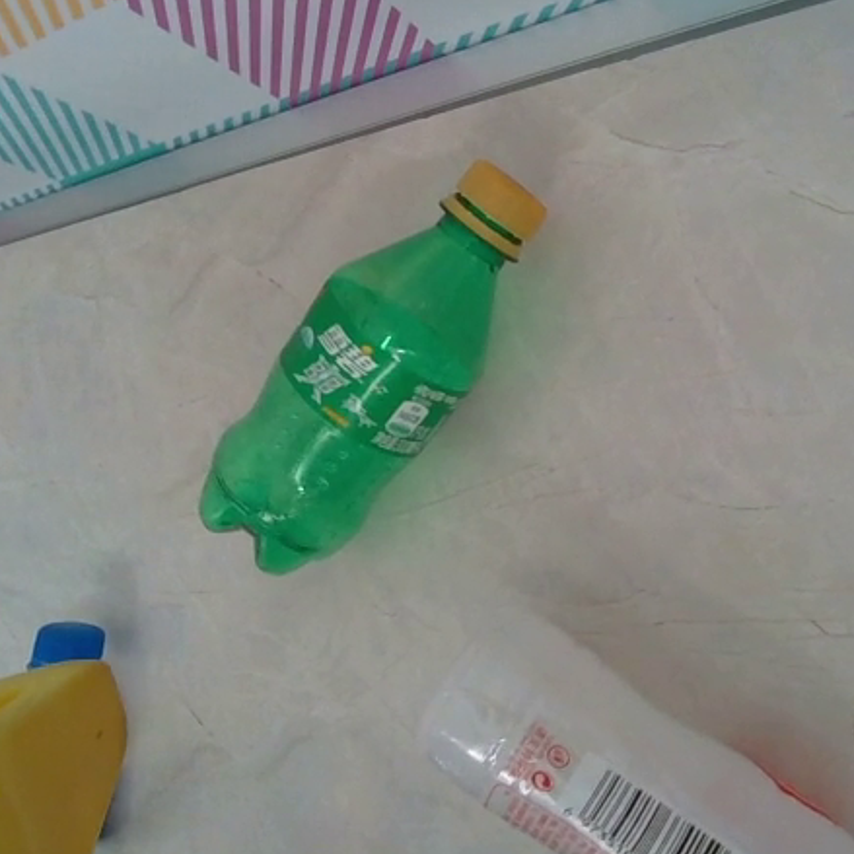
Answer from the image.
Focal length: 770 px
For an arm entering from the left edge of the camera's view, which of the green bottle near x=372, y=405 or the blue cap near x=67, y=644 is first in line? the blue cap
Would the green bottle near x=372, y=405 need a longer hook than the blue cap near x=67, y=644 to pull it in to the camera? no
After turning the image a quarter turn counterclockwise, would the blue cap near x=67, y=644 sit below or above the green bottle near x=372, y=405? below
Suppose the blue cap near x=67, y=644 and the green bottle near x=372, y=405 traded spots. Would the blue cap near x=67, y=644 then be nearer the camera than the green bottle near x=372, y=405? yes
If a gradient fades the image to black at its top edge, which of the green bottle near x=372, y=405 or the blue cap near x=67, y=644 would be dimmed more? the green bottle
